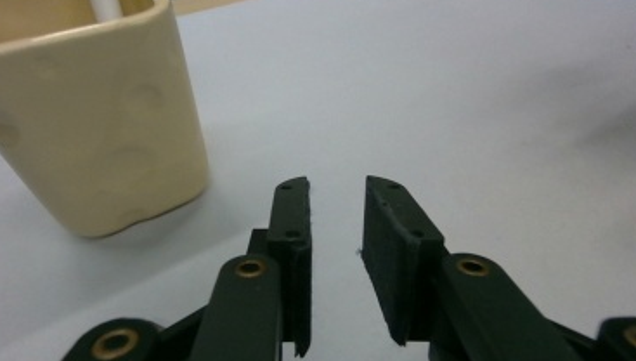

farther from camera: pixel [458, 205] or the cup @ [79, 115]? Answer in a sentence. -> That's pixel [458, 205].
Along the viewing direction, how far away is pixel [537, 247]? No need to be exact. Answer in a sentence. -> The camera is 8 inches from pixel [537, 247].
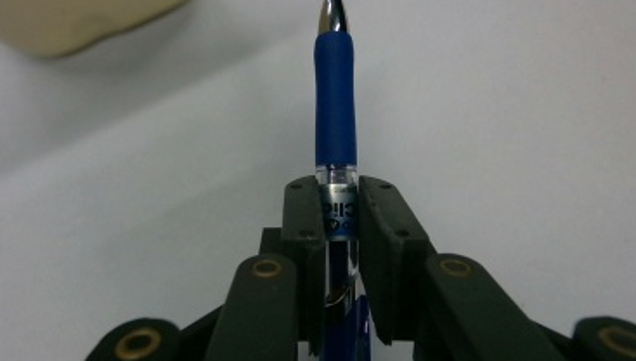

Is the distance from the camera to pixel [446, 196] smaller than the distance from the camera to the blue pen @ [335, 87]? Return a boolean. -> False
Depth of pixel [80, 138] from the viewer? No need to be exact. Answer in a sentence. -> Its depth is about 5 inches.
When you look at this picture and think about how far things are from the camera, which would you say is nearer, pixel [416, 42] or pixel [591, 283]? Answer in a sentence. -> The nearer one is pixel [591, 283].
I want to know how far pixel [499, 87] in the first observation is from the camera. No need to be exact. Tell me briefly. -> Close to 13 inches.
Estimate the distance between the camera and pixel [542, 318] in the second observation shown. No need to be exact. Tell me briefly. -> Roughly 5 inches.
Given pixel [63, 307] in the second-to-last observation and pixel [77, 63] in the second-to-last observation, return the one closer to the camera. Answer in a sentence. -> It's pixel [77, 63] in the second-to-last observation.
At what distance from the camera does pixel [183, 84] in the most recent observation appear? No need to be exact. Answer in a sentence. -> The depth is 6 inches.
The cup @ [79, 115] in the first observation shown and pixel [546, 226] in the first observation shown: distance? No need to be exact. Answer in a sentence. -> They're about 10 inches apart.
